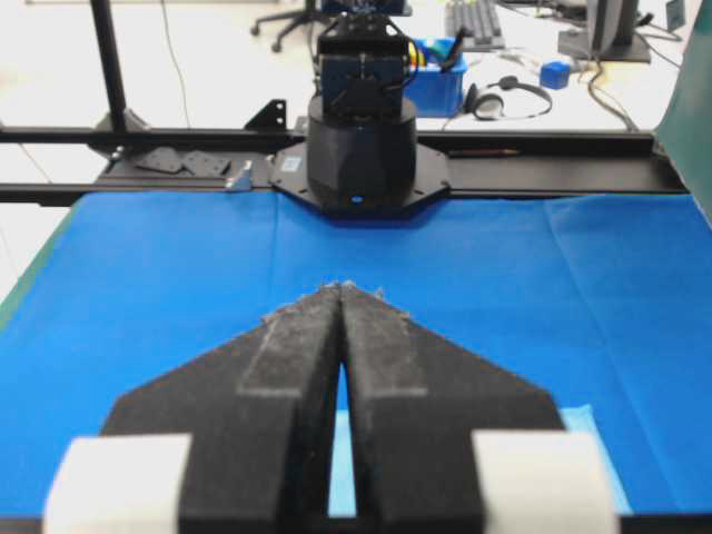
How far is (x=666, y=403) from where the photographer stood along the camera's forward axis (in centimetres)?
52.7

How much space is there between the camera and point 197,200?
2.501ft

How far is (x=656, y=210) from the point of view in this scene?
741 millimetres

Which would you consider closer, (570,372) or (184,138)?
(570,372)

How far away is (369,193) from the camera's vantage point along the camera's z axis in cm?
71.2

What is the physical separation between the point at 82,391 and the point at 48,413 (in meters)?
0.029

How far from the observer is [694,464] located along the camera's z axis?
495 millimetres

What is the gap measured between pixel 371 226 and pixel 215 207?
167mm

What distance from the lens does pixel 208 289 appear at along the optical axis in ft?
2.070

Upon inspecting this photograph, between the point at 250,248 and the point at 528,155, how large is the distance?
1.194ft

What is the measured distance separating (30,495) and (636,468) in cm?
39.3

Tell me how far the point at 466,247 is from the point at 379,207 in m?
0.092

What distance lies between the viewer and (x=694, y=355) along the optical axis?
0.565 m

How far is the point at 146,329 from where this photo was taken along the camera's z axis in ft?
1.915

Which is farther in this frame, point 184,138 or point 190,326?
point 184,138

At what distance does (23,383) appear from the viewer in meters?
0.526

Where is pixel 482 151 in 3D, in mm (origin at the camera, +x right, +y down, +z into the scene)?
(153, -147, 848)

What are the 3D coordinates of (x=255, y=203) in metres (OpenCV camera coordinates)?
(-0.101, -0.078, 0.759)

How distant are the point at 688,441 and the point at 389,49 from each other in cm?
38.8

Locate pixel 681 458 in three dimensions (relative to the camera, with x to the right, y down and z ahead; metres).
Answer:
(0.227, 0.125, 0.498)
